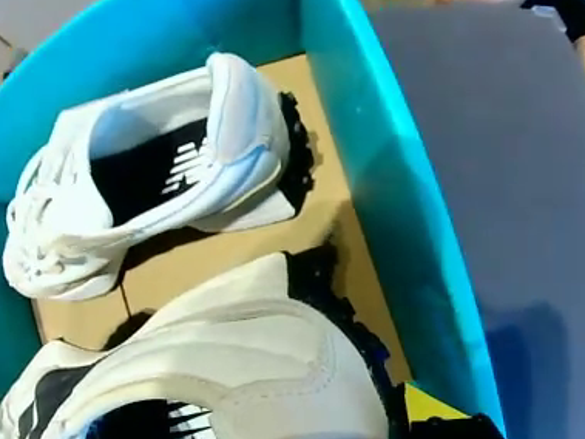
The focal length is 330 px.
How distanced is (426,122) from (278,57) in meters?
0.138

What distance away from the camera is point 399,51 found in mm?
261

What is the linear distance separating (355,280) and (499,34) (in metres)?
0.298

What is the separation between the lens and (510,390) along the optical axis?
0.677 ft

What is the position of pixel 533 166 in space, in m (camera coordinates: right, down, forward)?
(0.211, -0.057, 0.232)

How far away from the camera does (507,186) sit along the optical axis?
233 mm

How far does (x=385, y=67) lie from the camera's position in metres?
0.109

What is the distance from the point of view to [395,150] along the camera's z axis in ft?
0.364

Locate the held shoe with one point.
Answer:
[218, 384]

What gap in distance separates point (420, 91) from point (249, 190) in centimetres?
17.8

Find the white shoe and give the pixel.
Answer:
[193,405]

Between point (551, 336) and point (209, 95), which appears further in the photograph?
point (551, 336)

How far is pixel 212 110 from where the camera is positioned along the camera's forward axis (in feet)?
0.424

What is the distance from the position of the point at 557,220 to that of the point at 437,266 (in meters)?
0.222

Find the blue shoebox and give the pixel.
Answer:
(377, 152)

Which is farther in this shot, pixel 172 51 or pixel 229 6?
pixel 172 51

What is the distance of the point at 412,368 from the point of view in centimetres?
20.8

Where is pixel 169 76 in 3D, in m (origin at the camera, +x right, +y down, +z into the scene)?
(-0.104, -0.114, 0.230)

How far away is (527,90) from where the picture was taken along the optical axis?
243mm

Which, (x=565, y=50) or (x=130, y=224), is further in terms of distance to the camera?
(x=565, y=50)
